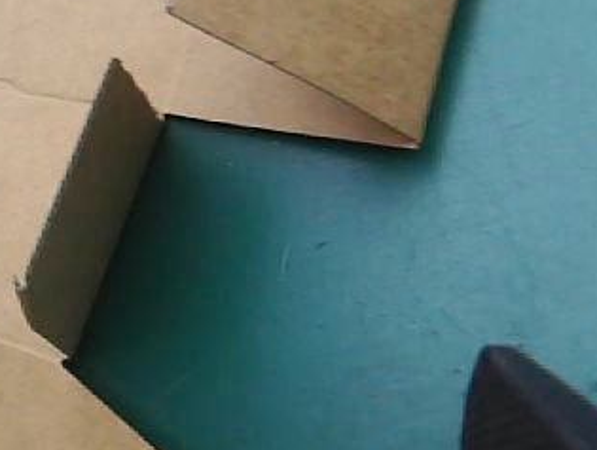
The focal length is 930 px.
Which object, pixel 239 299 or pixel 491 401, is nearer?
pixel 491 401

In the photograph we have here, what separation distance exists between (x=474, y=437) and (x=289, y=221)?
0.207 meters

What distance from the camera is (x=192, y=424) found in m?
0.315

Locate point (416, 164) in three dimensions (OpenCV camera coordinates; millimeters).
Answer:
(38, -20, 317)

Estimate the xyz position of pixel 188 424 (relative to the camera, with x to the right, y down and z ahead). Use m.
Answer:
(-0.037, 0.066, 0.316)

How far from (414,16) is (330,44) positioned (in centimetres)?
3.7

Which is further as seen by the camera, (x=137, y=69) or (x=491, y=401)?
(x=137, y=69)

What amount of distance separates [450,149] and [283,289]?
72mm

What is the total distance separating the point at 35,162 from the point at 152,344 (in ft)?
0.305

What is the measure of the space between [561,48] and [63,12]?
0.648 ft

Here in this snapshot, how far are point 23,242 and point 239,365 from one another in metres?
0.103

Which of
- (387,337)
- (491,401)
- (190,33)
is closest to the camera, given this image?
(491,401)

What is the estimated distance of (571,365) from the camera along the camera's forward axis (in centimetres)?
28.6

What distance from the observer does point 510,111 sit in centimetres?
31.2

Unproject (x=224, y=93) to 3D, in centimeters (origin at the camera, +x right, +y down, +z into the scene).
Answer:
(-2.7, -4.9, 34.6)

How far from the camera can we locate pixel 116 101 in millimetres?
287

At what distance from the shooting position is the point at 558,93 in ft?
1.013

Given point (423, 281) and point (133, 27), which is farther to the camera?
point (133, 27)

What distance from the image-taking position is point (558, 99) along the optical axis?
30.8 centimetres

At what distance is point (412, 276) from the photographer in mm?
307

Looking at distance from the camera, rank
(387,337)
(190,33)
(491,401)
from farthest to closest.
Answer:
1. (190,33)
2. (387,337)
3. (491,401)

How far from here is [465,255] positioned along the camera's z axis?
30.3 centimetres

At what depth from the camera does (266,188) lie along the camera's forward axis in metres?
0.332
